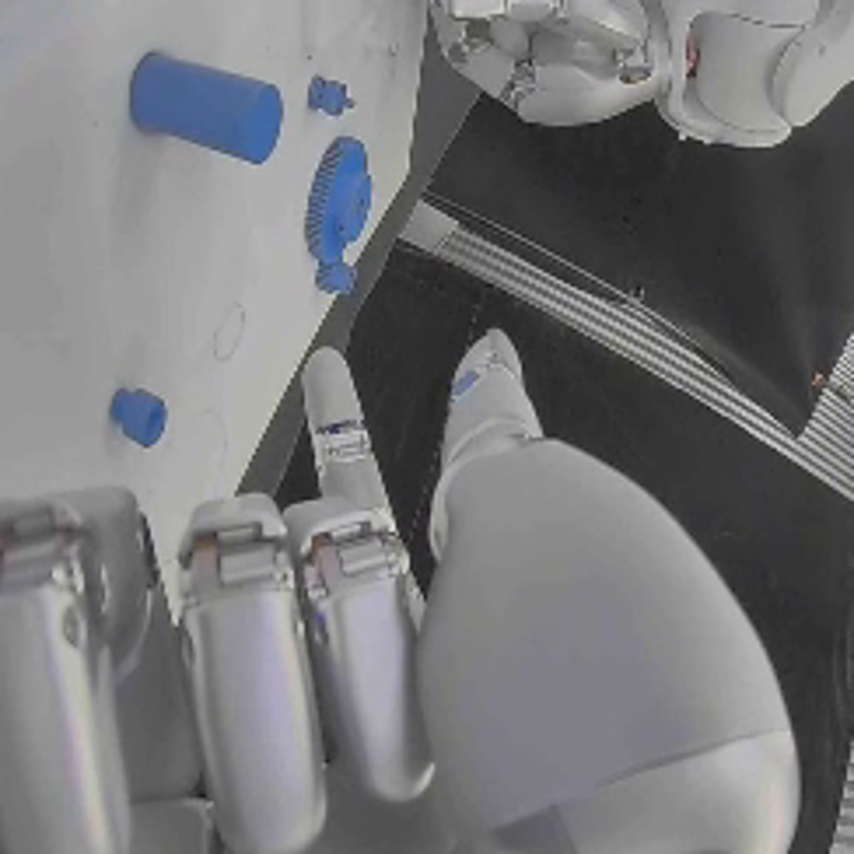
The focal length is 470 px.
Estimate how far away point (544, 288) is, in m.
1.131
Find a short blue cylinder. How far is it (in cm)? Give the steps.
Location: (211, 110)
Endpoints: (195, 141), (216, 71)
Span in pixels = √((216 − 195)² + (141 − 71)²) = 73 px
Actual span ≈ 1.5 cm
Depth = focal length × actual span / span in pixels = 470 × 1.5 / 73 = 9.7 cm
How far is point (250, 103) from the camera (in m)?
0.089
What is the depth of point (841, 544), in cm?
101.4
